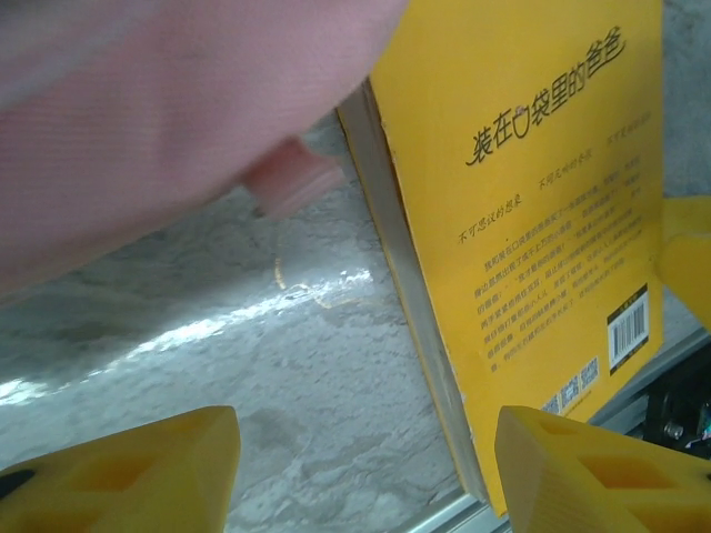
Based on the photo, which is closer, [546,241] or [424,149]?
[424,149]

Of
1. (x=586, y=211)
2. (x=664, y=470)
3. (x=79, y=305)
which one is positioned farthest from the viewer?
(x=586, y=211)

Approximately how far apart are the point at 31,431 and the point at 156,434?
2.30 inches

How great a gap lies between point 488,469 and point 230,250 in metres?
0.143

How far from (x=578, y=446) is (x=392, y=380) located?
0.098 metres

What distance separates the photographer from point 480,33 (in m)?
0.127

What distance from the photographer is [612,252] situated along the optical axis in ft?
0.630

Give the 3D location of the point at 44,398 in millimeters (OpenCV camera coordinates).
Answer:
(-79, 33, 108)

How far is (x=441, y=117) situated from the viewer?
0.416ft

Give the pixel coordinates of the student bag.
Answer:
(167,100)

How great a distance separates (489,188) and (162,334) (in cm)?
10.9

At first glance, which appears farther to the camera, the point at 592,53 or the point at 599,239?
the point at 599,239

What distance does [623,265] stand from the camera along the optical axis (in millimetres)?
200

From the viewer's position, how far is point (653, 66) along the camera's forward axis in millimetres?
173

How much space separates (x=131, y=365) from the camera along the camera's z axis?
0.383 ft

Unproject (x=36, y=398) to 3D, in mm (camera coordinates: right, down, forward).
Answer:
(-81, 33, 107)

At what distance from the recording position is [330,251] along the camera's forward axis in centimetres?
13.8

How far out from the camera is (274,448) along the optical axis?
147 mm
